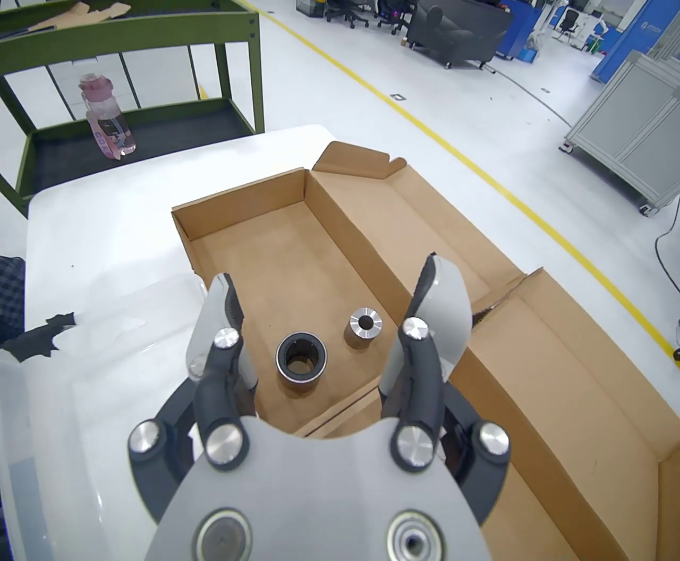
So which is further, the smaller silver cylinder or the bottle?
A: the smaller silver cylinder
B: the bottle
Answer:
B: the bottle
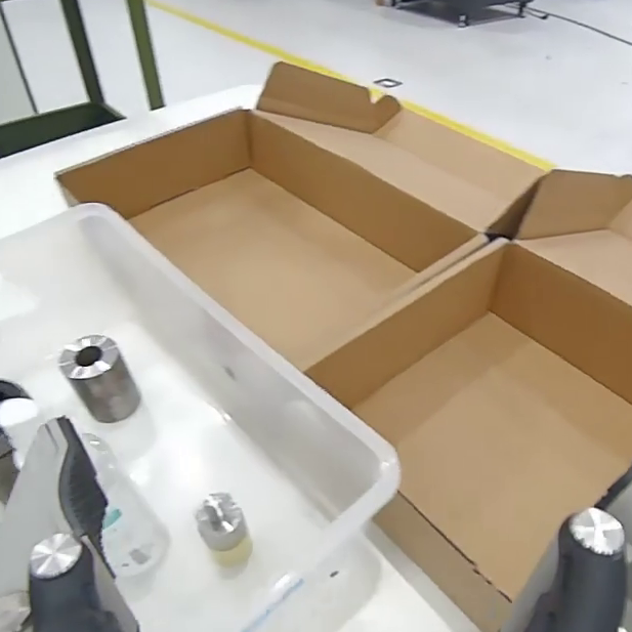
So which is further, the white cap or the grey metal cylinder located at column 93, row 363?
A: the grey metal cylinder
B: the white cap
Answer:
A: the grey metal cylinder
